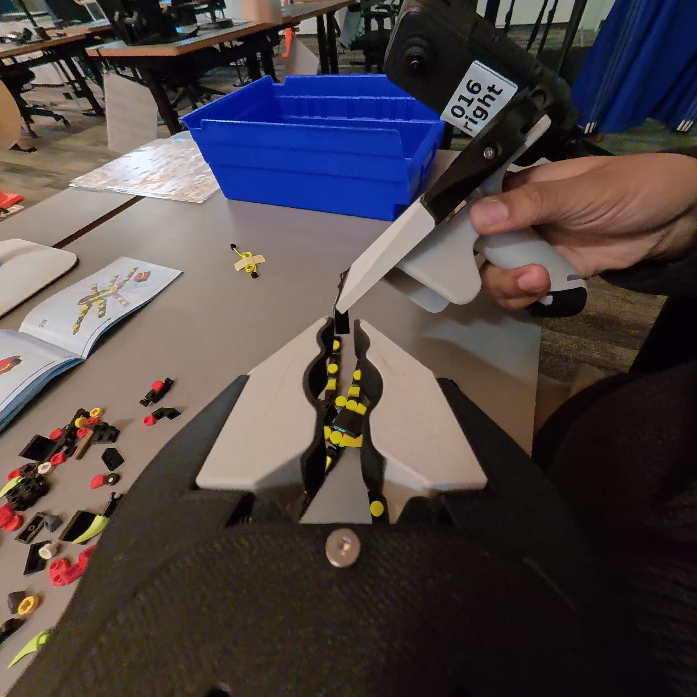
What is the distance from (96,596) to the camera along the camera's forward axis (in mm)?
47

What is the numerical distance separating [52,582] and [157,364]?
152 mm

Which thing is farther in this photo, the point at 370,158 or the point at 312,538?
the point at 370,158

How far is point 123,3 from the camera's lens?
1.597m

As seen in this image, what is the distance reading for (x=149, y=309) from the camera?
30.6 cm

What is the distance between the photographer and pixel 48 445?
219 mm

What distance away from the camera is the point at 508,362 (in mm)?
235

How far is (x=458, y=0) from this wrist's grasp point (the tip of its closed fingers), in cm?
18.1

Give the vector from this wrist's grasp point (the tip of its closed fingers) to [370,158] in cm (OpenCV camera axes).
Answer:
(2.3, -19.0, 16.2)

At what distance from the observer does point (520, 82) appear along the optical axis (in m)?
0.166

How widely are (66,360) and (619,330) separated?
59.74 inches

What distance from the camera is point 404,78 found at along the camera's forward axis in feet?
0.607

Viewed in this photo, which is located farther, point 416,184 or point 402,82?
point 416,184

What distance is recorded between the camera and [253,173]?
0.386 meters

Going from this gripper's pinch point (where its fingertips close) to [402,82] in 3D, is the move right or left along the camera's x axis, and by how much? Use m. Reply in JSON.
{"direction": "right", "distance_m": 0.034}

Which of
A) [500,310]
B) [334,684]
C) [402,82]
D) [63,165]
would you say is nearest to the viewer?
[334,684]

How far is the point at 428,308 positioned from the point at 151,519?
0.171m

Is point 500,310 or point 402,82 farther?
point 500,310

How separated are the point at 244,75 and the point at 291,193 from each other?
520.1 cm

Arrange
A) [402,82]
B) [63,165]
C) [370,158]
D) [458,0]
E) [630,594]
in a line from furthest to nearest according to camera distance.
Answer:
[63,165]
[370,158]
[402,82]
[458,0]
[630,594]

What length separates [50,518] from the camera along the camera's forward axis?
0.603 ft

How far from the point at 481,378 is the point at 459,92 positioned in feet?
0.626

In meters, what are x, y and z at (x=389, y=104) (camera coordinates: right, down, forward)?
(0.061, -0.360, 0.432)

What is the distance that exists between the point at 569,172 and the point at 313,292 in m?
0.215

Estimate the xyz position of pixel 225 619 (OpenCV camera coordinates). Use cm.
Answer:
(-1.8, 3.9, 4.2)

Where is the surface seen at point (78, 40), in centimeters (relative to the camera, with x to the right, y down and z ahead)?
(-277.2, -316.3, 299.9)

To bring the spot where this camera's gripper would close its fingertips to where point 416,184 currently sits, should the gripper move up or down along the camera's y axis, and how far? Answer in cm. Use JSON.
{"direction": "up", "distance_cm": 18.5}
